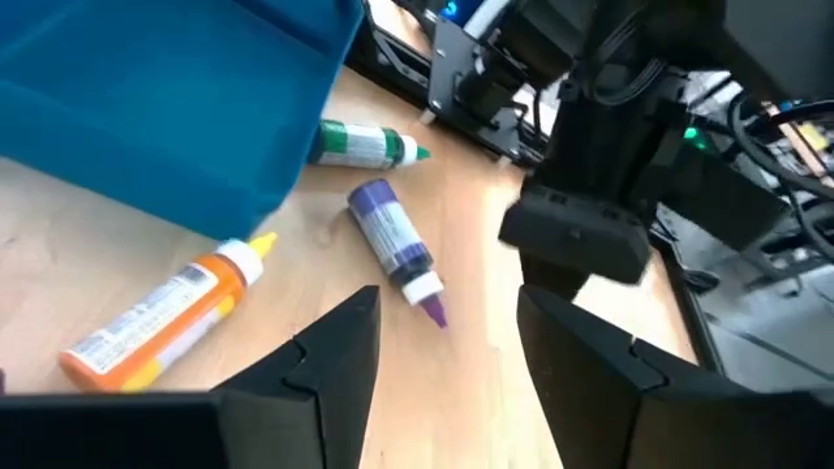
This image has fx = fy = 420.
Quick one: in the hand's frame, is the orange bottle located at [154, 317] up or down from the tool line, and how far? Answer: down 1.9 inches
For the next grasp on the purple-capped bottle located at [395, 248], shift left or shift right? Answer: left
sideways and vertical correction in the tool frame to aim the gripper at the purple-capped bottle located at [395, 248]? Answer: left 1.0 inches / down 2.5 inches
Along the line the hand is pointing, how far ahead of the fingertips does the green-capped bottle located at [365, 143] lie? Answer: ~9.8 inches
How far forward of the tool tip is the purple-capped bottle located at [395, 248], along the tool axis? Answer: ~7.4 inches
